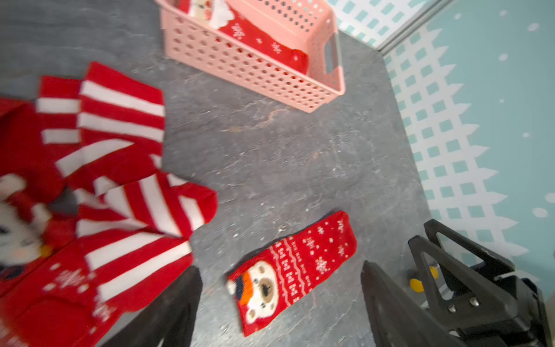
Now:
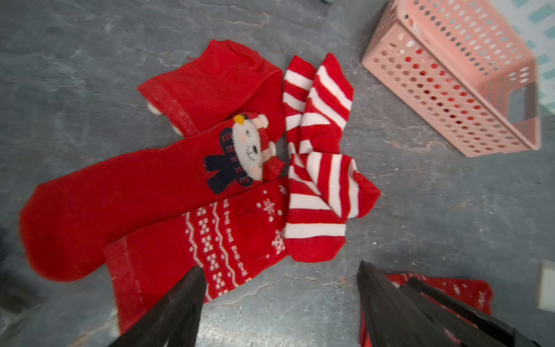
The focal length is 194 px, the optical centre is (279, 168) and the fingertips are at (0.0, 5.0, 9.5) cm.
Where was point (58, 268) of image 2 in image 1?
out of view
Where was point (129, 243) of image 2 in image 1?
out of view
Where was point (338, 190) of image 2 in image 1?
[167, 211]
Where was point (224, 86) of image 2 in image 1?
out of view
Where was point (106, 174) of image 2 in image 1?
out of view
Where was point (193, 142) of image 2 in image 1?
out of view
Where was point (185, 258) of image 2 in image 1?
out of view
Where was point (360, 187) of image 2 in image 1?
[192, 196]
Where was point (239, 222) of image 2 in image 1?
[26, 322]
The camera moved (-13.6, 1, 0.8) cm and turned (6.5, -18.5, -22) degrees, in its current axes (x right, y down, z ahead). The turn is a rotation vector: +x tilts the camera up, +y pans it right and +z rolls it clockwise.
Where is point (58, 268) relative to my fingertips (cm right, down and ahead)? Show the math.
In image 1: out of view, so can't triangulate
Depth by eye: about 14.9 cm
Right of the camera: about -17.1 cm
Down from the camera: about 7.2 cm
Offset = (right, down, depth) - fingertips = (-17.1, 7.2, 14.9) - (0.0, 5.0, 9.5) = (-17.1, 2.2, 5.4) cm
Would closing now pinch that exact spot? no
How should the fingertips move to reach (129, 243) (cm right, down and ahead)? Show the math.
In image 1: out of view, so can't triangulate
Depth by eye: about 16.1 cm
Right of the camera: about -12.5 cm
Down from the camera: about 5.9 cm
Offset = (right, down, depth) - fingertips = (-12.5, 5.9, 16.1) - (0.0, 5.0, 9.5) = (-12.5, 0.9, 6.6) cm
Would closing now pinch that exact spot? no
